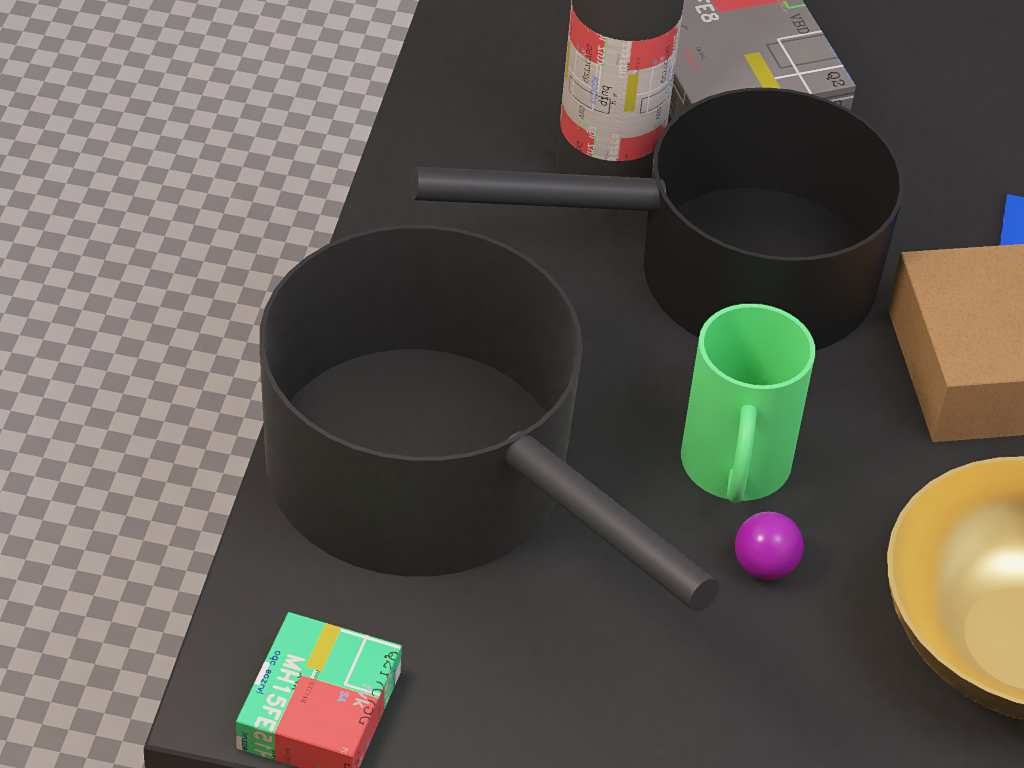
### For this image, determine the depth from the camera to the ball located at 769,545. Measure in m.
About 1.65 m.

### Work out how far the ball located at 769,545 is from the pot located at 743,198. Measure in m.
About 0.35 m.

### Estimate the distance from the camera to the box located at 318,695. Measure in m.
About 1.56 m.

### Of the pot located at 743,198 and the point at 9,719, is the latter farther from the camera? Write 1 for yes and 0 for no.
1

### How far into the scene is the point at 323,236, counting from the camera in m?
About 2.88 m.

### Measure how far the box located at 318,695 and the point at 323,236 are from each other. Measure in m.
About 1.36 m.

